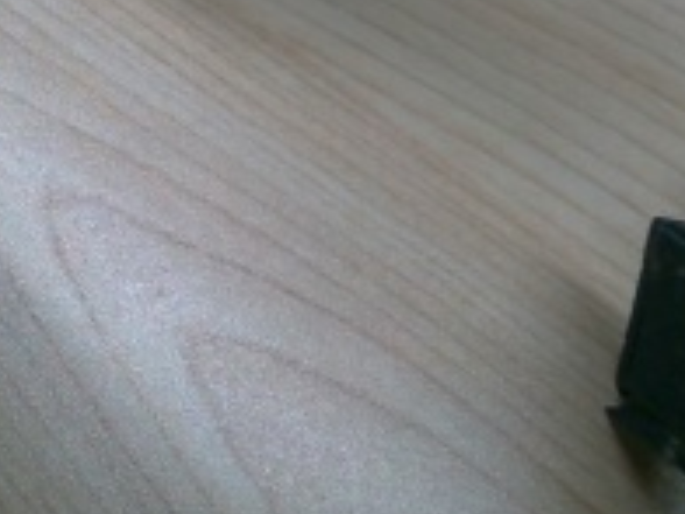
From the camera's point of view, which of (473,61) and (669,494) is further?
(473,61)

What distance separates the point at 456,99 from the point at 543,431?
49 mm

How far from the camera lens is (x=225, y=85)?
0.369 feet

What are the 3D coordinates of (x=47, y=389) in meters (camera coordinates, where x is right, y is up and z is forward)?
(-0.037, -0.017, 0.091)

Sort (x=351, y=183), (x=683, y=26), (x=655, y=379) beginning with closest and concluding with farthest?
(x=655, y=379)
(x=351, y=183)
(x=683, y=26)

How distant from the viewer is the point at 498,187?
11.4 cm

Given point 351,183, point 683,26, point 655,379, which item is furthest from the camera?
point 683,26

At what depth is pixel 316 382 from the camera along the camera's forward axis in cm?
9.8

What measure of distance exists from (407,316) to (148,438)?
37 mm

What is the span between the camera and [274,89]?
0.373ft

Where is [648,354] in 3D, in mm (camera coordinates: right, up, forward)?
(31, -10, 88)

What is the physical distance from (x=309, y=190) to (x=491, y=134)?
0.095 ft

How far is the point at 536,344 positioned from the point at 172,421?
0.156 ft

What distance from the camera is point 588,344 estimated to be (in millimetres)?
107

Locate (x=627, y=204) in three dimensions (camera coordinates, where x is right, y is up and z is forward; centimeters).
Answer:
(3.9, 0.8, 11.6)

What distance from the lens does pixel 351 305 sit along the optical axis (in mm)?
103

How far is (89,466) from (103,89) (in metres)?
0.054

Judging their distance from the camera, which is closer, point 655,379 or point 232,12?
point 655,379

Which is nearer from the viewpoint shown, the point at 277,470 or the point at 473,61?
the point at 277,470

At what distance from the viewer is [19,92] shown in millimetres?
106

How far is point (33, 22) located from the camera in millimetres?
111

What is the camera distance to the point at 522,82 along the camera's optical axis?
0.122 meters
